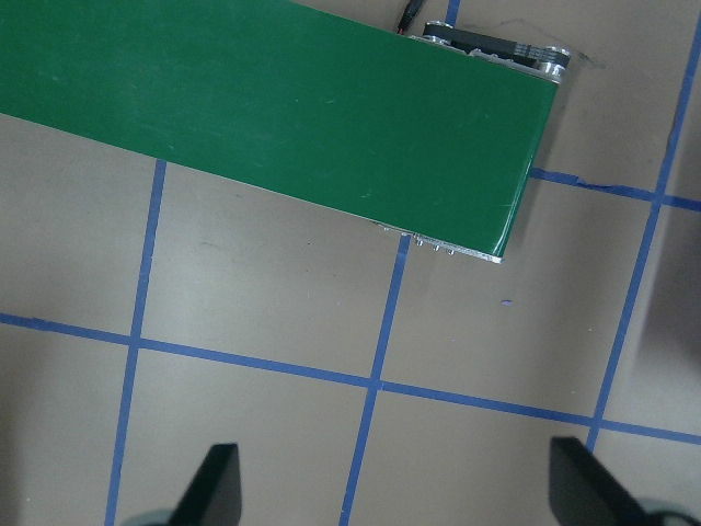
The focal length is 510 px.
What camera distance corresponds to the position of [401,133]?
1.357 ft

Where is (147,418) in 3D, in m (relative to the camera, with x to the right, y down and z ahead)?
(-0.214, 0.161, 0.515)

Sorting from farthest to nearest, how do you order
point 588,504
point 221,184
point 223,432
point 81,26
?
point 223,432 > point 221,184 > point 81,26 > point 588,504

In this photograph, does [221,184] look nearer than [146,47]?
No

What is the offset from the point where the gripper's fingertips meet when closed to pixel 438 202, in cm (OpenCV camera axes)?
(5.7, -10.8, 26.2)

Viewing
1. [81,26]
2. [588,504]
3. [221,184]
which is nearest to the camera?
[588,504]

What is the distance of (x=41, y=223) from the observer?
48.5 cm

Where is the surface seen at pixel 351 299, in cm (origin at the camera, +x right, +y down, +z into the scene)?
(-0.6, 4.0, 50.3)

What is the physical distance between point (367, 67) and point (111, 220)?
0.283 metres

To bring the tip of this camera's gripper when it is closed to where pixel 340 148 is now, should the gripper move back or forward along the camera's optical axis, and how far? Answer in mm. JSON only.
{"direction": "forward", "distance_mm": 254}

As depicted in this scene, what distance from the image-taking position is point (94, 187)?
0.481 metres

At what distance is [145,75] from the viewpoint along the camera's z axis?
40.1cm

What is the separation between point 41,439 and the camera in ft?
1.693

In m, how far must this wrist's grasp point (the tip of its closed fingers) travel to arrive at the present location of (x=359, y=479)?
0.409

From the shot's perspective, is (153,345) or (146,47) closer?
(146,47)

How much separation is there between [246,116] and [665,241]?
419 millimetres

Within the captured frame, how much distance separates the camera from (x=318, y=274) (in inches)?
19.64

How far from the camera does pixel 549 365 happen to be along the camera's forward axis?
51.8cm

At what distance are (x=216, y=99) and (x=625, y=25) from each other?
1.256ft

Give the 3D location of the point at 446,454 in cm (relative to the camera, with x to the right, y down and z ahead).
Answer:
(9.3, 20.4, 52.9)

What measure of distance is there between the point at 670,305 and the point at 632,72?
0.233 metres

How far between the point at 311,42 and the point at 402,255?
0.211 m

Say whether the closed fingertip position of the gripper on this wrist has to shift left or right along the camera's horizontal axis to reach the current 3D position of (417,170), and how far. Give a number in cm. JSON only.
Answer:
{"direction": "right", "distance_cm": 3.9}

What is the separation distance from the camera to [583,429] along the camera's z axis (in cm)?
52.9

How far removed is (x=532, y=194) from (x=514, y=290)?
9.7 cm

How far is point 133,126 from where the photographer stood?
405mm

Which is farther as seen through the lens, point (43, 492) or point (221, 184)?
point (43, 492)
